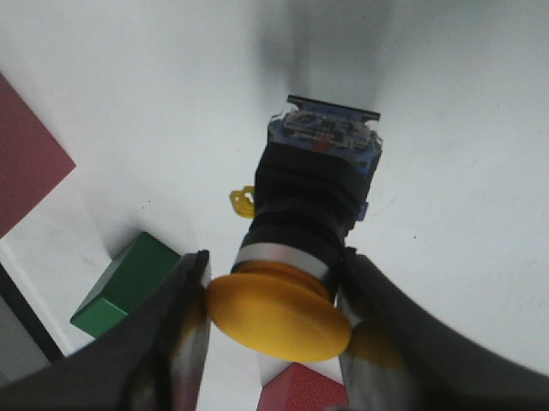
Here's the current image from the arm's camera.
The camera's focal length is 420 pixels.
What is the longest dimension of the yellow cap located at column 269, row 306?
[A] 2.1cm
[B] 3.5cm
B
